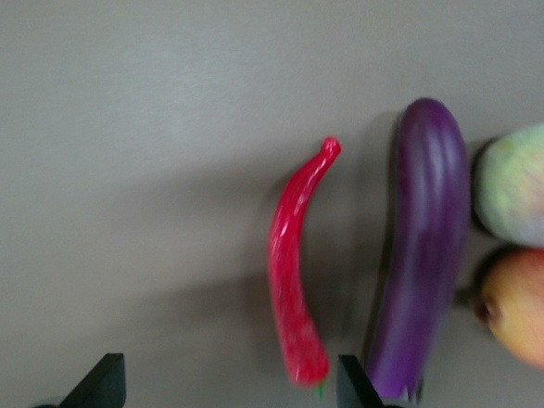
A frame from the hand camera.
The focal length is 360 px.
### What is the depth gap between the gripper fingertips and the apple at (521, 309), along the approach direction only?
4.6 centimeters.

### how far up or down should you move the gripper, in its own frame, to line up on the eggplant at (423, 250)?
Up 4.4 centimeters.

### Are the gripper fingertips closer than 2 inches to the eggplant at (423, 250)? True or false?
False.

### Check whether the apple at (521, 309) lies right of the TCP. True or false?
True.

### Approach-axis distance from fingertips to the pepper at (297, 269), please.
6.2 centimeters.

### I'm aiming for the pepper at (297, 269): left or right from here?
Right.

